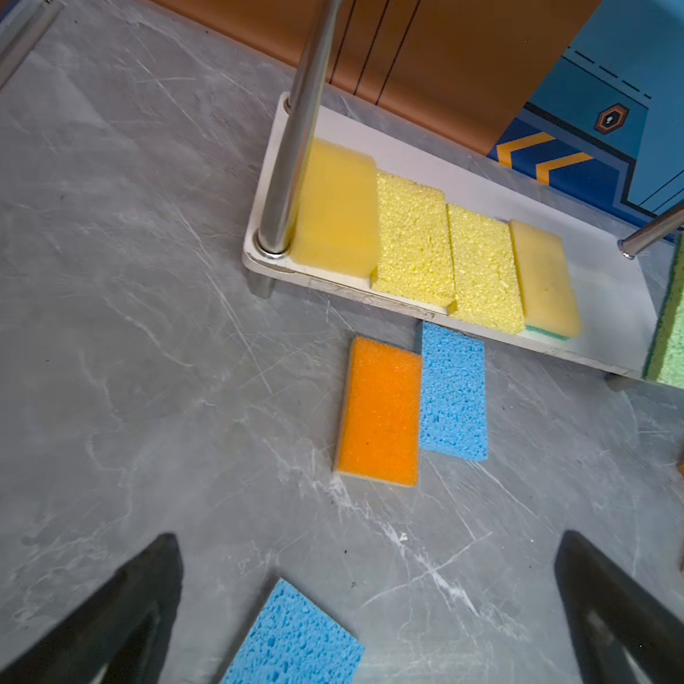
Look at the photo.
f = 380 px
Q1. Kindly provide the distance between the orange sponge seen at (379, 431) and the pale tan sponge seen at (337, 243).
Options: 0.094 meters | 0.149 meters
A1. 0.149 meters

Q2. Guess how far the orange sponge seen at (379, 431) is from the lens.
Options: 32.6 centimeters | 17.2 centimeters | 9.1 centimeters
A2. 32.6 centimeters

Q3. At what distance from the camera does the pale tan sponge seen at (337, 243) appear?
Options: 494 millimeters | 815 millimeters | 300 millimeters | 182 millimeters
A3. 300 millimeters

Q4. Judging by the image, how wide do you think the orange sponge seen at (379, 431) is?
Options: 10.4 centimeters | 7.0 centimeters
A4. 7.0 centimeters

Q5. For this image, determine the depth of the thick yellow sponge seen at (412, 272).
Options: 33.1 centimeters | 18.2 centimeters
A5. 33.1 centimeters

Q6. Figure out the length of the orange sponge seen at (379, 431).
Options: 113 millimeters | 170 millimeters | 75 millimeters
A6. 113 millimeters

